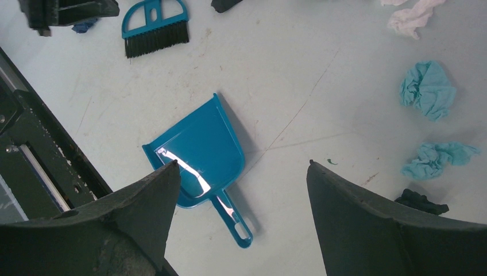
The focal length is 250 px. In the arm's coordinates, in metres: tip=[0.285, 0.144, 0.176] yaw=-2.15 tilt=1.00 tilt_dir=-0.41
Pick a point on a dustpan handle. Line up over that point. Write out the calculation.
Dustpan handle: pixel (224, 205)
Going straight down, the gripper lands at: (277, 163)
Error right in the image ≈ -0.067 m
Error up in the image ≈ -0.053 m
Image right, in the arm's axes = (cos(yaw), sin(yaw)) = (cos(-2.15), sin(-2.15)) = (-0.547, -0.837)
Image up, in the arm's axes = (-sin(yaw), cos(yaw)) = (0.837, -0.547)
Move = error right · image right + error up · image up = -0.067 · (-0.547, -0.837) + (-0.053) · (0.837, -0.547) = (-0.008, 0.085) m
Target = tip + move = (0.285, 0.144) + (-0.008, 0.085) = (0.277, 0.229) m
Length of the move = √((-0.008)² + 0.085²) = 0.085 m
Lined up to begin with (within 0.02 m)? 0.085 ≥ 0.02, so no
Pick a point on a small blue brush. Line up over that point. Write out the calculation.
Small blue brush: pixel (163, 33)
Going straight down, the gripper lands at: (277, 163)
Error right in the image ≈ -0.162 m
Error up in the image ≈ 0.188 m
Image right, in the arm's axes = (cos(yaw), sin(yaw)) = (cos(-2.15), sin(-2.15)) = (-0.547, -0.837)
Image up, in the arm's axes = (-sin(yaw), cos(yaw)) = (0.837, -0.547)
Move = error right · image right + error up · image up = -0.162 · (-0.547, -0.837) + 0.188 · (0.837, -0.547) = (0.246, 0.033) m
Target = tip + move = (0.285, 0.144) + (0.246, 0.033) = (0.531, 0.177) m
Length of the move = √(0.246² + 0.033²) = 0.248 m
Lined up to begin with (within 0.02 m)? 0.248 ≥ 0.02, so no
